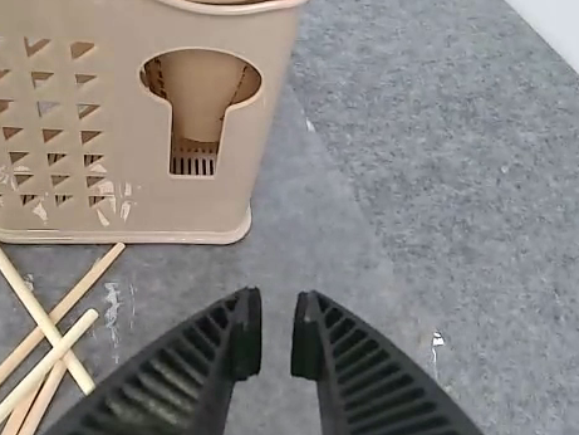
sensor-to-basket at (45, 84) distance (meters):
0.231
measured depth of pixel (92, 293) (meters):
0.297
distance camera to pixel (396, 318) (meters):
0.322
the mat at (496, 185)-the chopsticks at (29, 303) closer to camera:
chopsticks
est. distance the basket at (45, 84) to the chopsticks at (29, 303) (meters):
0.111
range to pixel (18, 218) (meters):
0.299
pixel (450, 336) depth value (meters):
0.325
